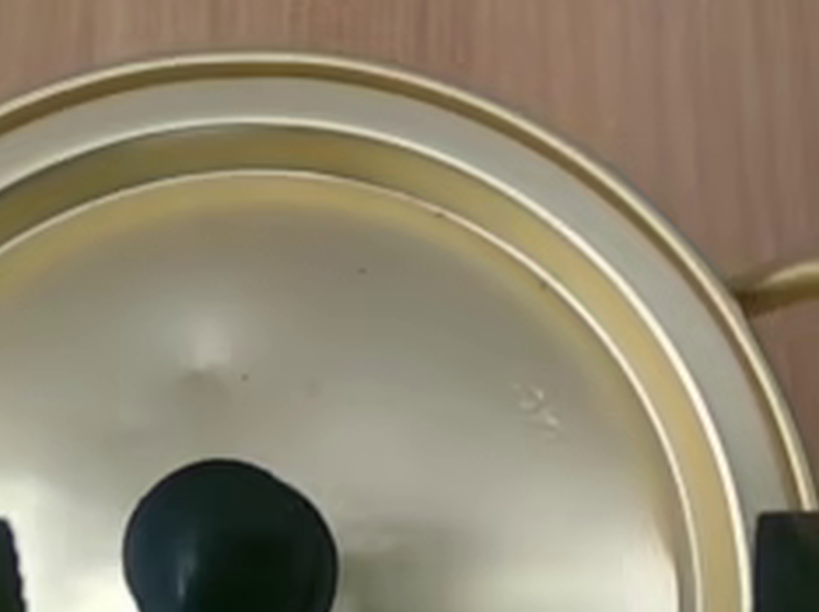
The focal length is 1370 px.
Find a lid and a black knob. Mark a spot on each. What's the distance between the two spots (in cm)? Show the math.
Lid: pixel (376, 442), depth ~ 20.3 cm
Black knob: pixel (225, 554), depth ~ 17.0 cm
Gap across the image ~ 1.7 cm
Depth gap = 20.3 - 17.0 = 3.3 cm
Straight-line distance = sqrt(gap across the image**2 + depth gap**2) = sqrt(1.7**2 + 3.3**2) = 3.7 cm
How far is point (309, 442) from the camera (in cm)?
20.2
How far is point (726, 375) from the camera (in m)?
0.212
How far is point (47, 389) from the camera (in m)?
0.202
